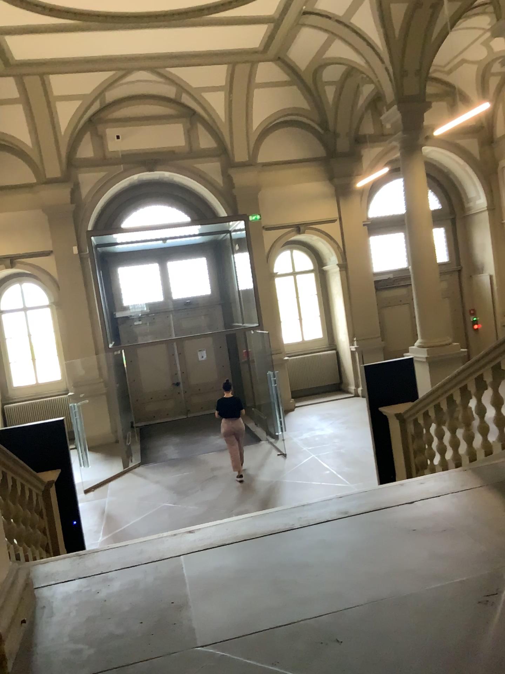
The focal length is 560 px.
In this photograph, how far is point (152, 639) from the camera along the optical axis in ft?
8.71

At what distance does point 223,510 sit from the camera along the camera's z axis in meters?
4.73

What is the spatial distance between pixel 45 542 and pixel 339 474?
2474 millimetres

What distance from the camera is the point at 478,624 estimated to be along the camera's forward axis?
2426mm

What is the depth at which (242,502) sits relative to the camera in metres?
4.78

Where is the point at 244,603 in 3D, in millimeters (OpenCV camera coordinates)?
(-45, 1357, 2844)

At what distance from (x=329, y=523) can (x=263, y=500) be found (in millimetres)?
1141

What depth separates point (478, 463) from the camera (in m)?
4.30

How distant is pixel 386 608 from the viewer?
2.63m

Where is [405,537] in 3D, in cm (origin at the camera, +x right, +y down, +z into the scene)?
(90, 120, 333)

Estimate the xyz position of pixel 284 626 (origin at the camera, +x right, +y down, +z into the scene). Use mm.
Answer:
(141, 1348, 2596)

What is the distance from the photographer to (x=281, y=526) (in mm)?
3719

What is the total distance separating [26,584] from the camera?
3051mm

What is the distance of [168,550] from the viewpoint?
359 cm
